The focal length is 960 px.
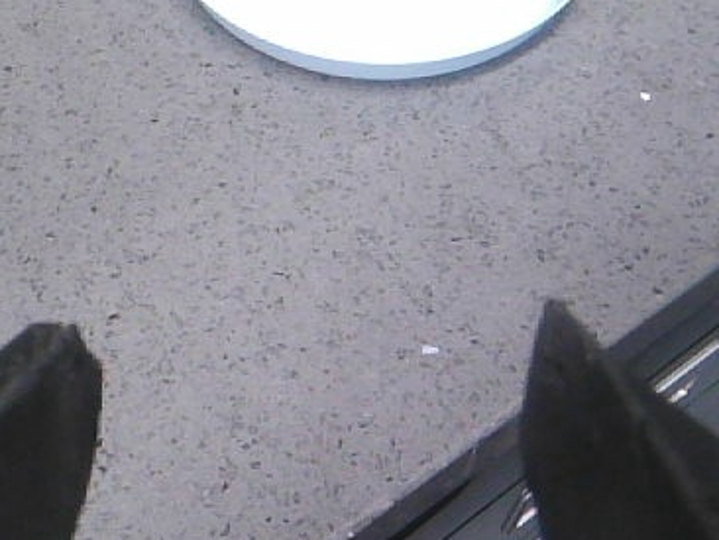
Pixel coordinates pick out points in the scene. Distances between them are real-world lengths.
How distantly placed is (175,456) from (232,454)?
0.02m

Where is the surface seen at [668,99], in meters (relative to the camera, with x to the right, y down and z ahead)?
(0.117, -0.065, 0.368)

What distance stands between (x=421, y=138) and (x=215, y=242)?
86mm

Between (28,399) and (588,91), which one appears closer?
(28,399)

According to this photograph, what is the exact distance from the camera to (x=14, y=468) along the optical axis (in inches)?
3.75

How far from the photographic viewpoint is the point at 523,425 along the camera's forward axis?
0.12 metres

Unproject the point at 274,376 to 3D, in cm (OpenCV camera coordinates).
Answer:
(-2.7, 3.3, 30.4)

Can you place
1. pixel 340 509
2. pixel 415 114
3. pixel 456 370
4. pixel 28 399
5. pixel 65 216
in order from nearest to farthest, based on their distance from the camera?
pixel 28 399, pixel 340 509, pixel 456 370, pixel 65 216, pixel 415 114

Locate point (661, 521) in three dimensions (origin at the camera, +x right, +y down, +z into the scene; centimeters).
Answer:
(2.6, 2.2, 8.9)

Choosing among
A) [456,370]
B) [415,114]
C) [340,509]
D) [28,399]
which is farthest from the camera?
[415,114]

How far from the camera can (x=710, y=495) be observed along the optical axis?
0.271ft

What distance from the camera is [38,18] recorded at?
14.90 inches

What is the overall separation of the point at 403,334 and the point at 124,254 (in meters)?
0.10

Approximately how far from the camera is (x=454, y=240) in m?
0.33

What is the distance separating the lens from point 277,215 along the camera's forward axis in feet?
1.10

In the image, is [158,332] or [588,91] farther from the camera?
[588,91]

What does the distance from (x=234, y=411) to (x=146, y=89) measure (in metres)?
0.14

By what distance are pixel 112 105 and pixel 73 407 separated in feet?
0.87

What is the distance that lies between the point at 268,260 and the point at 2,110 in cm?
12.1

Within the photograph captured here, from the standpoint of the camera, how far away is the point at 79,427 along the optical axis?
113mm

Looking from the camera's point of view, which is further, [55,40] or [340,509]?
[55,40]

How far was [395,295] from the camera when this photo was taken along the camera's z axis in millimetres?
320

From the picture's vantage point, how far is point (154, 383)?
0.30 metres
